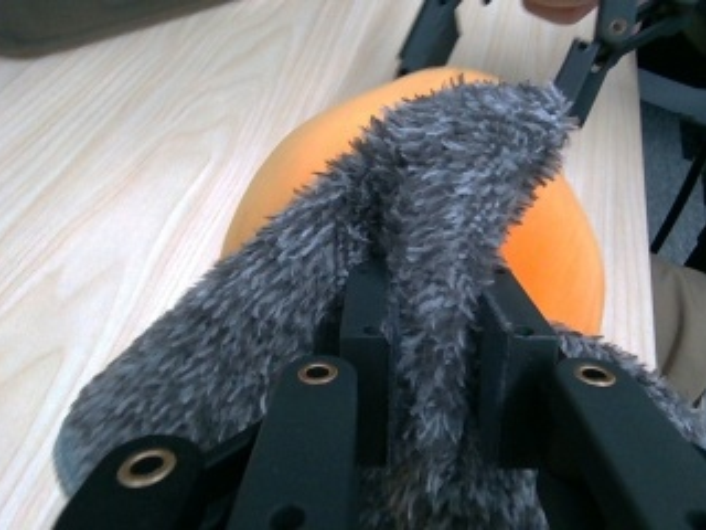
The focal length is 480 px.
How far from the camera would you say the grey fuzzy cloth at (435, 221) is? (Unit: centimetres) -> around 9 centimetres
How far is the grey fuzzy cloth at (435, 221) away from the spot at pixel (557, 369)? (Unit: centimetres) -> around 3 centimetres
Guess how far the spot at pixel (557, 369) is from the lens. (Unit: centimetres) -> around 7 centimetres
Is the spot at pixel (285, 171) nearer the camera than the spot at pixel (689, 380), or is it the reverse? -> the spot at pixel (285, 171)
